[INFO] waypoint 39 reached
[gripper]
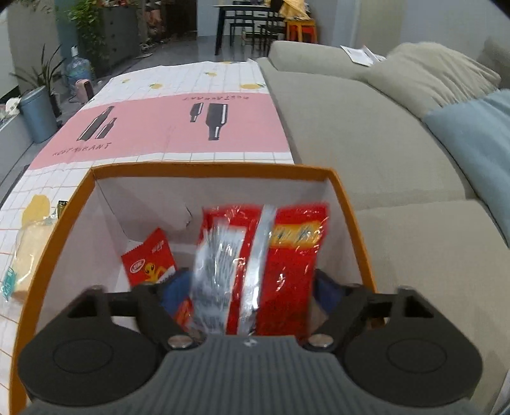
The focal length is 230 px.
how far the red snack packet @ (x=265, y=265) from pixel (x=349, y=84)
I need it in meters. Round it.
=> 0.83
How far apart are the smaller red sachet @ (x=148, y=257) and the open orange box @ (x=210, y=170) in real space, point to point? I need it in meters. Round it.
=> 0.12
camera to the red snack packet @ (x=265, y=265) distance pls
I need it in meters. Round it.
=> 0.12
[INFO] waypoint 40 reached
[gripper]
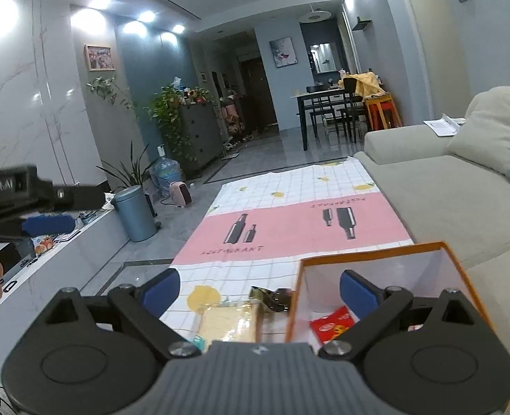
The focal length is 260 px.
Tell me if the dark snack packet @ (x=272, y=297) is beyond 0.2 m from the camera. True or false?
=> true
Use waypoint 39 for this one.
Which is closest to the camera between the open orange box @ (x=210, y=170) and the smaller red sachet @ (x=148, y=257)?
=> open orange box
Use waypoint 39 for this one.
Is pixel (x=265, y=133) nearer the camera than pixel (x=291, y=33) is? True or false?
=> true
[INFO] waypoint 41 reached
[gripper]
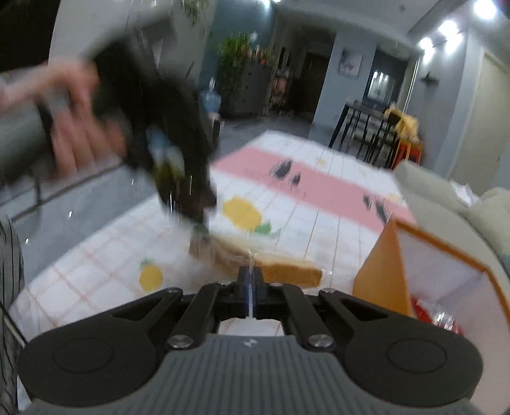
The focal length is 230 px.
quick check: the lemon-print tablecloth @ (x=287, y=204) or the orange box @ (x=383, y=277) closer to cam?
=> orange box
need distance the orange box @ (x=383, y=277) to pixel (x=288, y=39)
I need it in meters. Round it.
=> 5.73
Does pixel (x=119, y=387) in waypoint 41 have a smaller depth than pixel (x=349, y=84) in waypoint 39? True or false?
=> true
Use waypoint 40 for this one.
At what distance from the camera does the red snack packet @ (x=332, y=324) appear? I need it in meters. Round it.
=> 0.35
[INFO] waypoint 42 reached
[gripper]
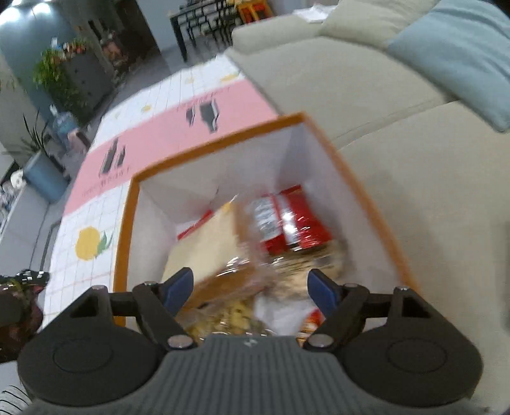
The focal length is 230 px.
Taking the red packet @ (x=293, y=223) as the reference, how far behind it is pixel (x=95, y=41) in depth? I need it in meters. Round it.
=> 2.73
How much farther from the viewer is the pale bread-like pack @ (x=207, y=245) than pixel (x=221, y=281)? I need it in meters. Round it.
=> 0.04
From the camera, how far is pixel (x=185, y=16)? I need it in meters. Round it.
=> 2.47
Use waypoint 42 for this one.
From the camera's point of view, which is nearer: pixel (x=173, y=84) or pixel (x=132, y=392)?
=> pixel (x=132, y=392)
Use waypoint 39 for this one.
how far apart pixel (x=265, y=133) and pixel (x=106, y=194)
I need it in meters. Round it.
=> 0.32
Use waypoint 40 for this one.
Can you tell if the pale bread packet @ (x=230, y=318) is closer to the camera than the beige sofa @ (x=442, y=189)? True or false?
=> true
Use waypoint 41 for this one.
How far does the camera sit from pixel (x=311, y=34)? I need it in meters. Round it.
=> 4.28
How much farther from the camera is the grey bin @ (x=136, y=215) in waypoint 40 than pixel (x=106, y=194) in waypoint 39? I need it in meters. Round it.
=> 1.67
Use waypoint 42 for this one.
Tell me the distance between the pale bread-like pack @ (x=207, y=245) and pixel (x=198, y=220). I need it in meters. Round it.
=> 0.11
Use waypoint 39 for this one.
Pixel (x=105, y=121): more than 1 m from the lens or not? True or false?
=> false
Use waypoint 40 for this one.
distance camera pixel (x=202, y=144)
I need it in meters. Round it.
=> 3.54
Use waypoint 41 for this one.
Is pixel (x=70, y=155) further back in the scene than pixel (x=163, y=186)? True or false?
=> false
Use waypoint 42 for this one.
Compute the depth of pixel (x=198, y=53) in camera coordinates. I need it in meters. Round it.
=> 2.83
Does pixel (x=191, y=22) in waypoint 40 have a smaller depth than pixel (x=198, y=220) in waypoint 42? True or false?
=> false
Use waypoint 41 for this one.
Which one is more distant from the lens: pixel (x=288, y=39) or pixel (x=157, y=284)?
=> pixel (x=288, y=39)
